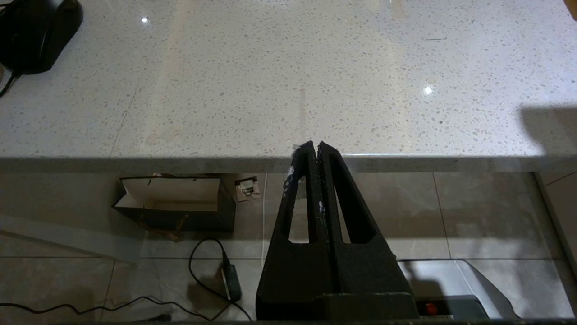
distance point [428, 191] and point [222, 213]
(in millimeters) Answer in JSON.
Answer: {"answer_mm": 820}
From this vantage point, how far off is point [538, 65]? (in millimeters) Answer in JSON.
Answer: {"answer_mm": 333}
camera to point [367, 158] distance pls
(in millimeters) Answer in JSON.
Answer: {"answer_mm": 290}
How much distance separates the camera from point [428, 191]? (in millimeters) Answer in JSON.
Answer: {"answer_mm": 1208}
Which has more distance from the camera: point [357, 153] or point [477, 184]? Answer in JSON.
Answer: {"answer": "point [477, 184]"}
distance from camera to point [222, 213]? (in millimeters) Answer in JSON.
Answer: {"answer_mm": 1013}
